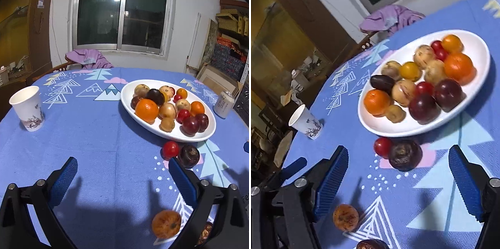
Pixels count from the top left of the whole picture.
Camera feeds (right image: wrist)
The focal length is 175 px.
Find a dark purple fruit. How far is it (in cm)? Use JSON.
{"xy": [382, 82], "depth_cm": 29.6}
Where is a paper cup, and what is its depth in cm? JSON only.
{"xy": [305, 122], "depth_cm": 40.9}
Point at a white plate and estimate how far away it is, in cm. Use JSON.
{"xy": [483, 52], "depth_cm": 24.2}
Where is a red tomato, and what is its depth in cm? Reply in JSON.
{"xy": [382, 146], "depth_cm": 24.4}
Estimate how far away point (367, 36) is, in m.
1.209
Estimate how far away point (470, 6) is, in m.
0.429
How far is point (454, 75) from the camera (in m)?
0.243
